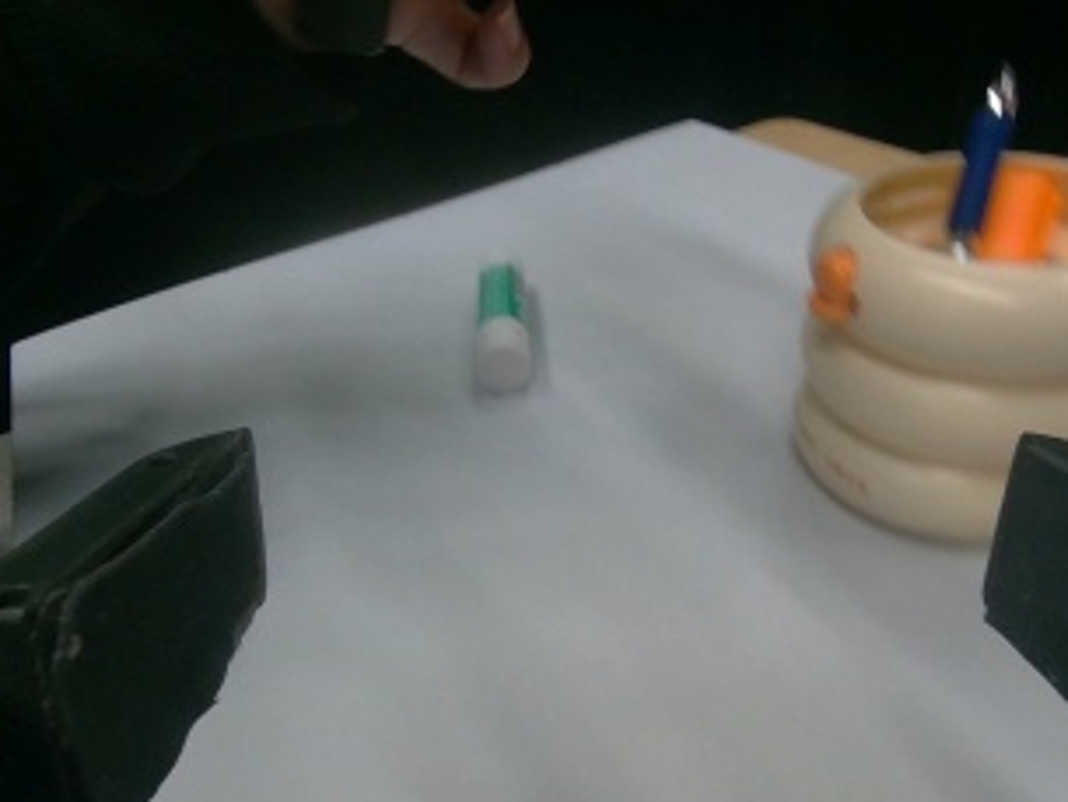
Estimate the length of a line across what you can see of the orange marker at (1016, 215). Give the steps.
Real size: about 2.2 cm
Edge pixels: (987, 206), (1051, 226)
Size in pixels = sqrt((1051 - 987)^2 + (226 - 206)^2) = 67 px
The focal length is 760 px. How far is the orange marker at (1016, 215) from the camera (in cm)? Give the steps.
Depth = focal length * real size / size in pixels = 760 * 2.2 / 67 = 25.0 cm
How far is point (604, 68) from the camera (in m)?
0.676
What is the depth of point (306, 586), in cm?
27.1
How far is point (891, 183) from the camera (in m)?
0.251
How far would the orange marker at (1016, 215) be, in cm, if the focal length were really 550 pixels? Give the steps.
Depth = focal length * real size / size in pixels = 550 * 2.2 / 67 = 18.1 cm
